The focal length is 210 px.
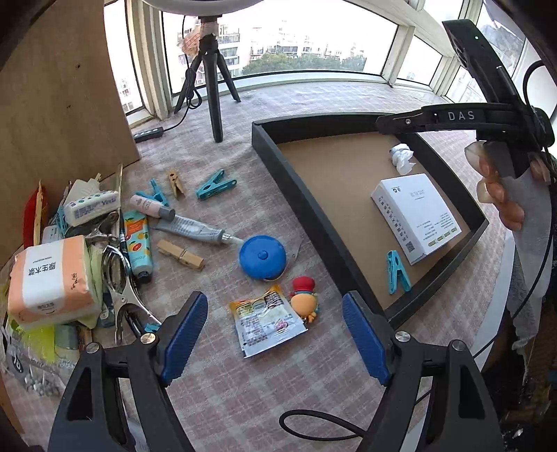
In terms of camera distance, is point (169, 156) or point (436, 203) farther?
point (169, 156)

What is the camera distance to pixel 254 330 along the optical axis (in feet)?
0.658

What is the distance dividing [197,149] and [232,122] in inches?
3.96

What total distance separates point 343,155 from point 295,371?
1.126 feet

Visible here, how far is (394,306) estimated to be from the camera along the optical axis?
8.18 inches

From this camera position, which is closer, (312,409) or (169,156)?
(312,409)

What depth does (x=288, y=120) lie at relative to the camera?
318mm

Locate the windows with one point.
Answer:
[313,42]

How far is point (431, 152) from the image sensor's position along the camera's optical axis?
336 mm

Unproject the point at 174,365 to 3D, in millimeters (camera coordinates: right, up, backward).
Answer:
(-39, -50, -65)

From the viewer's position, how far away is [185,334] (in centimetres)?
7.9

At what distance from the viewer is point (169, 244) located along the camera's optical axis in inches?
9.35

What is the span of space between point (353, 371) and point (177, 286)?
219mm

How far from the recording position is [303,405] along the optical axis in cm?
16.9

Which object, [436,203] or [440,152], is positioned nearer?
[436,203]

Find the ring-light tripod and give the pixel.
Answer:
(212, 87)

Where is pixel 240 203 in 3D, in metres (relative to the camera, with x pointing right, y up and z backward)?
(-0.046, 0.044, -0.281)

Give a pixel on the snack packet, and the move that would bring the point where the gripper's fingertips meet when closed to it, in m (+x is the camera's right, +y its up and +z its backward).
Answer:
[266,318], offset (-0.008, -0.049, -0.076)

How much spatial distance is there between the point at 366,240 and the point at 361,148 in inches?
8.24

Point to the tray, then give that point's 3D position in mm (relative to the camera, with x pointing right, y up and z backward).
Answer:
(299, 195), at (29, 48, -245)

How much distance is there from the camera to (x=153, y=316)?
18.8 cm
